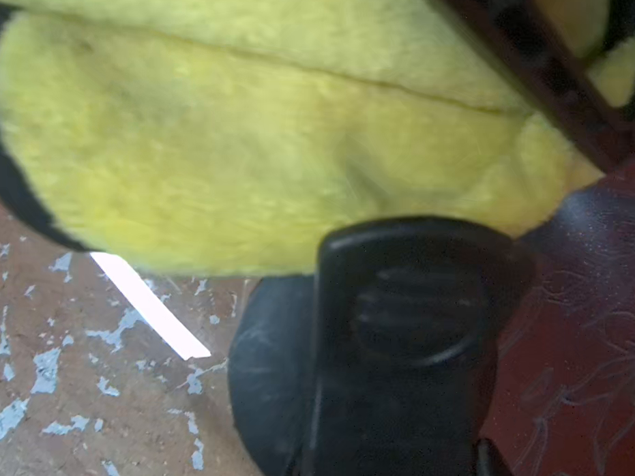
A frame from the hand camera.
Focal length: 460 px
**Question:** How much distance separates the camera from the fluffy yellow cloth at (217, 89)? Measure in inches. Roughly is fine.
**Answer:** 3

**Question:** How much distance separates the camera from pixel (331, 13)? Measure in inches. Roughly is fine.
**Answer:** 3

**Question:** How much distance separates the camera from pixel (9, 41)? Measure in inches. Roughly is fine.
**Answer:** 3

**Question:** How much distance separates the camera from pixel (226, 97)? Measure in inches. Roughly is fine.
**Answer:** 3

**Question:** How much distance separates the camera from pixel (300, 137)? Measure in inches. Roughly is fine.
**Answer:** 3

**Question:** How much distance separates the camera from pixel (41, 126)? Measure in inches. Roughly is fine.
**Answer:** 3

